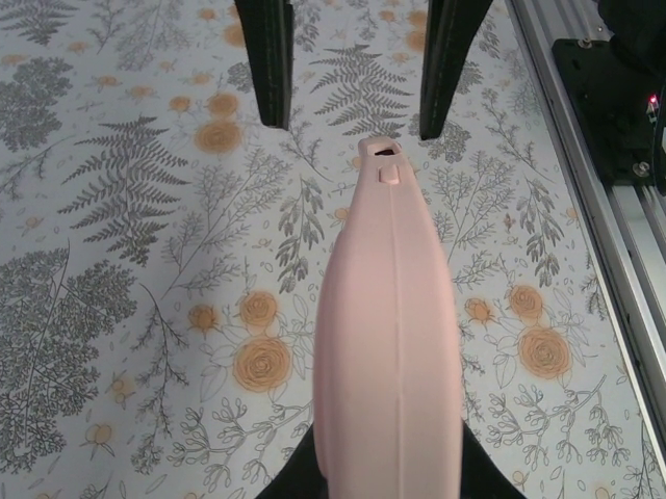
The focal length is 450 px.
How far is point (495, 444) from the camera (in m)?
0.298
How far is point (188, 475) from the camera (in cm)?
27.3
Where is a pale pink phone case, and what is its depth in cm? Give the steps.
Location: (388, 392)
Opposite edges: (316, 318), (455, 318)
Apparent span = 455 − 316 = 139 px
True span ≈ 2.0 cm
Distance from the camera = focal length × true span / apparent span = 450 × 2.0 / 139 = 6.5 cm
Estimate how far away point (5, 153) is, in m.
0.379
